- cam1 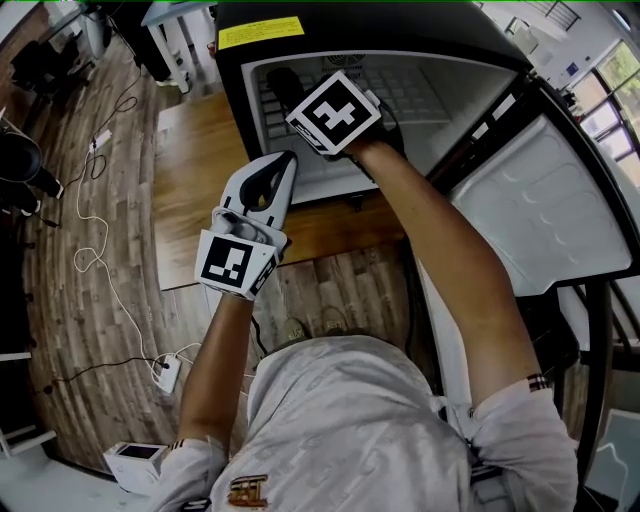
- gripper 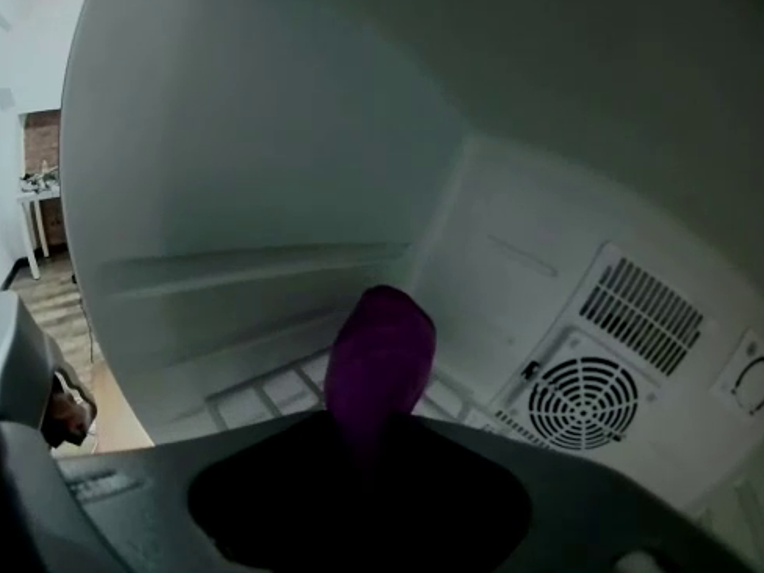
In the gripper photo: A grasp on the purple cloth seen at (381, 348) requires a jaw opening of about 50 mm.
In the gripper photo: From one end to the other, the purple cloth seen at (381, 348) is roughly 71 mm.
